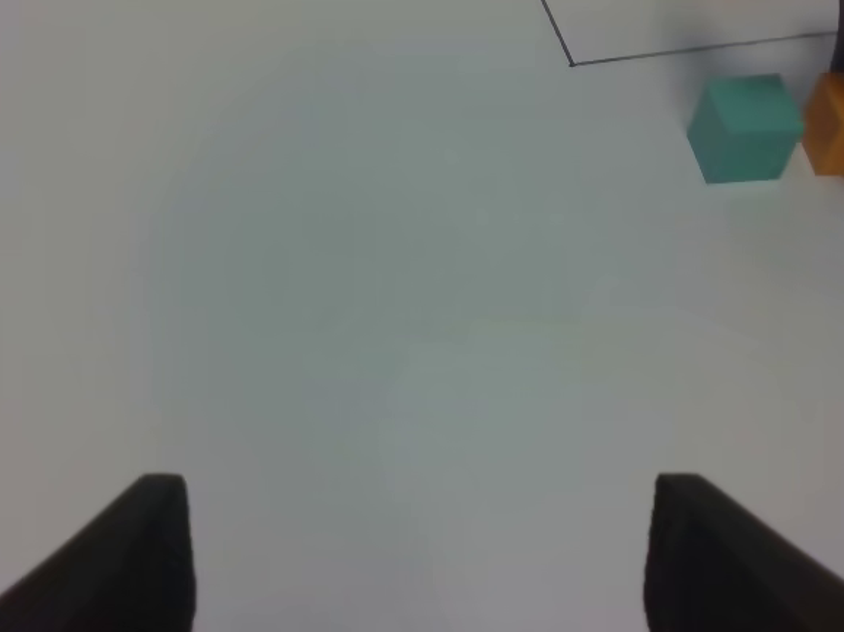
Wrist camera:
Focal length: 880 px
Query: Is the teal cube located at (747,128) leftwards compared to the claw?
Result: Nope.
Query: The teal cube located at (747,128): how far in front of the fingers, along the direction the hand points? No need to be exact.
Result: Approximately 35 cm.
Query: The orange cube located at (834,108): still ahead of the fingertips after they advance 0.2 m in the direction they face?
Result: Yep.
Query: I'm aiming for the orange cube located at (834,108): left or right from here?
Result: Right.
